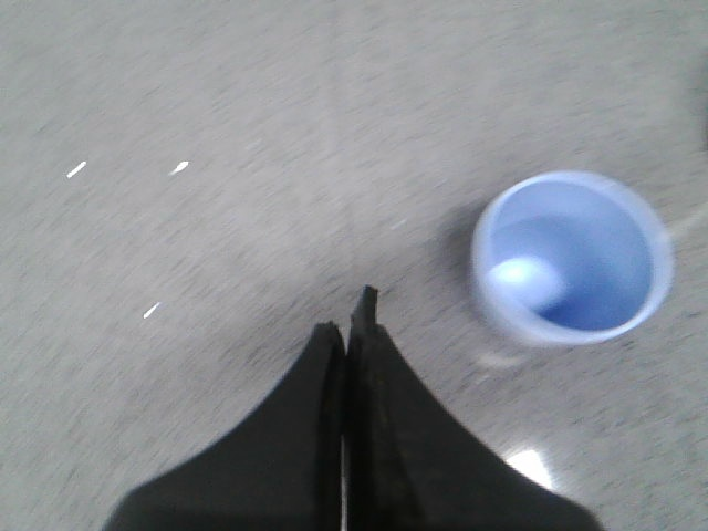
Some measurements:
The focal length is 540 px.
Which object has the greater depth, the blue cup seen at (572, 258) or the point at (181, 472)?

The blue cup seen at (572, 258).

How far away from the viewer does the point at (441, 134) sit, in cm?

37.9 cm.

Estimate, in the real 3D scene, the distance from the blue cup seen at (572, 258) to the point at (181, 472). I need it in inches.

11.1 in.

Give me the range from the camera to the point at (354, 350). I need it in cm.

11.7 cm.

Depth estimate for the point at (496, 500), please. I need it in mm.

61 mm.

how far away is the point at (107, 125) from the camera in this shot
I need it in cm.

40.7 cm.

